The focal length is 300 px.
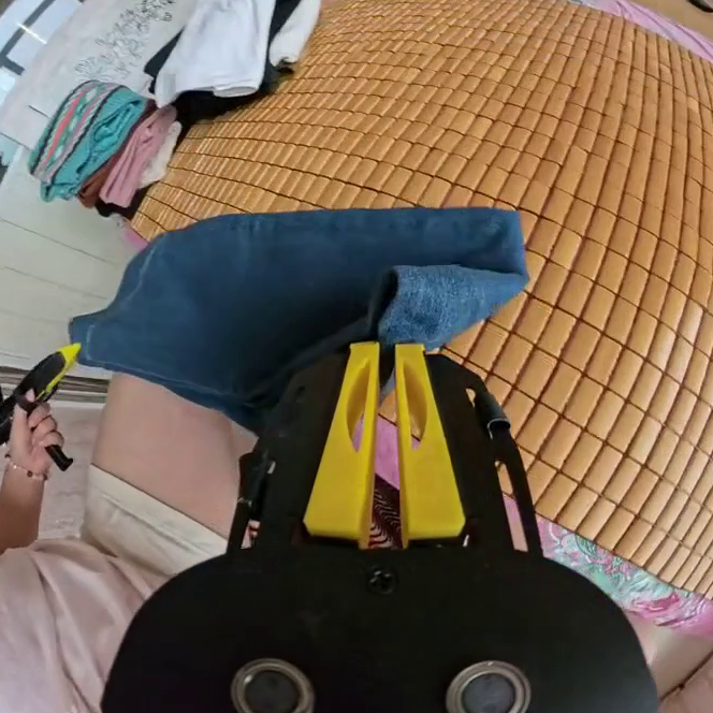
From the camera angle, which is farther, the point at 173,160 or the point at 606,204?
the point at 173,160

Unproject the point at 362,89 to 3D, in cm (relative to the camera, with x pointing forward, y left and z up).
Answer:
(33.8, 0.1, 39.0)

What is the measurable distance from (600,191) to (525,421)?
24.2 cm

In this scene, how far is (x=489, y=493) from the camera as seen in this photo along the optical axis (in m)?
0.062

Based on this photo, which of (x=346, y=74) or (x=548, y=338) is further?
(x=346, y=74)

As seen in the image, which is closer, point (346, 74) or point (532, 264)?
point (532, 264)

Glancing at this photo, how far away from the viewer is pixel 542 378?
0.723ft

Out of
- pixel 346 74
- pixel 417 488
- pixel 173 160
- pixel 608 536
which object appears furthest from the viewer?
pixel 173 160

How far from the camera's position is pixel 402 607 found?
0.041 meters

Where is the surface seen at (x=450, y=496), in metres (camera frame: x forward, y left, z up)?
(0.064, -0.021, -0.033)

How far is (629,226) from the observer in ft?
0.632

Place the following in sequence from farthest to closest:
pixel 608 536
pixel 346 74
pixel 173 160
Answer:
pixel 173 160
pixel 346 74
pixel 608 536

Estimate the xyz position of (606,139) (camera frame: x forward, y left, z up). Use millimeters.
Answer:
(206, -274, 244)

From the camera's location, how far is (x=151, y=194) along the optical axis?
1.737 ft

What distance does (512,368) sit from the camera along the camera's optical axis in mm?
232

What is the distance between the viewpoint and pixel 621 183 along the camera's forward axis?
0.651 feet

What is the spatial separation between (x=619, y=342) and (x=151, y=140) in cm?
86.1

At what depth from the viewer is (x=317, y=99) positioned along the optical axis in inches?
14.54

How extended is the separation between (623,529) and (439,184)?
0.379 m

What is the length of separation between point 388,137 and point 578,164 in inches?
8.75

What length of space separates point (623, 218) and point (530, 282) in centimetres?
12.5

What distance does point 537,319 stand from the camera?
0.744 feet

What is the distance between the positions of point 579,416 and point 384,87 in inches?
18.67
